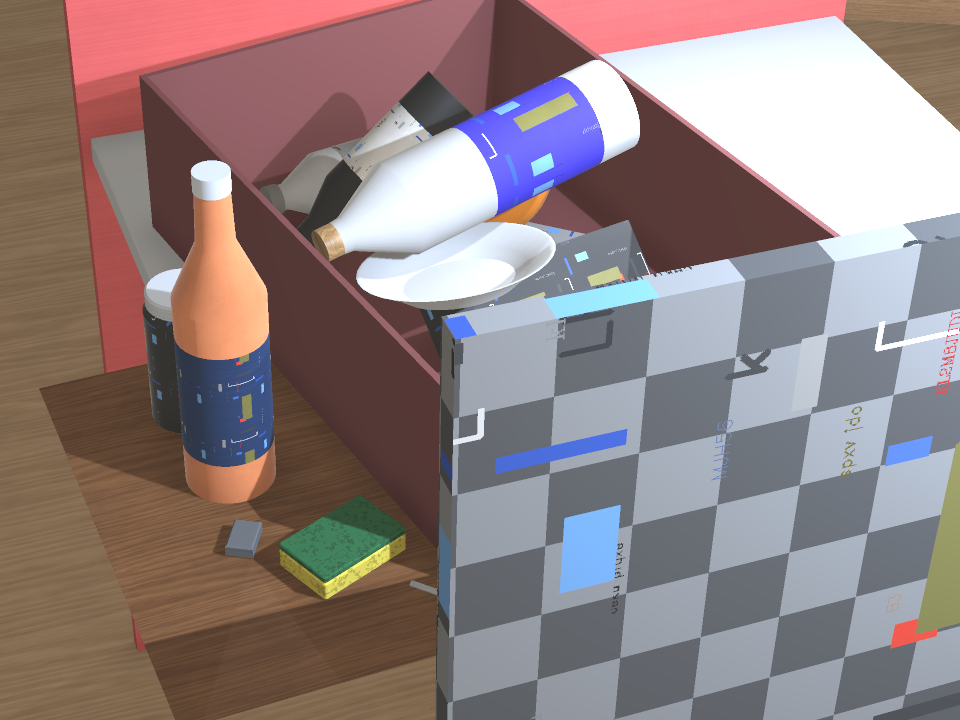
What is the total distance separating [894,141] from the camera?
217.9cm

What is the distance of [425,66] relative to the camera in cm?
208.8

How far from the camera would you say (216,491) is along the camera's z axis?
66.27 inches

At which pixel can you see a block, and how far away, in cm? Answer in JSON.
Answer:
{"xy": [243, 538], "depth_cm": 164.0}

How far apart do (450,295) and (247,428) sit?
8.56 inches

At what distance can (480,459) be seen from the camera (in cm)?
103.7

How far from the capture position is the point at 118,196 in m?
2.058

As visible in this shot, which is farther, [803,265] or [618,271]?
[618,271]

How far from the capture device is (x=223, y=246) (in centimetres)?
156.3

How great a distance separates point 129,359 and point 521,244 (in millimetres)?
699

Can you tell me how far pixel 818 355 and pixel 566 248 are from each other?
2.520 ft

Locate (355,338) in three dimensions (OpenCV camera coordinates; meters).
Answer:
(-0.102, -0.018, 1.661)

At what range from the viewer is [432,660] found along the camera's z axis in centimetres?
260.5

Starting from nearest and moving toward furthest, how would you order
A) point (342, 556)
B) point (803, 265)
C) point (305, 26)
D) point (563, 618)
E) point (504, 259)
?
point (803, 265) < point (563, 618) < point (342, 556) < point (504, 259) < point (305, 26)

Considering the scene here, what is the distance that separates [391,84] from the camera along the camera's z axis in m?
2.076

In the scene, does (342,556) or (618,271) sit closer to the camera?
(342,556)

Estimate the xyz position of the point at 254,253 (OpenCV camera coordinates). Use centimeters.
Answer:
(-19.9, -9.4, 179.8)

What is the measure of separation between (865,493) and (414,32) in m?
1.025
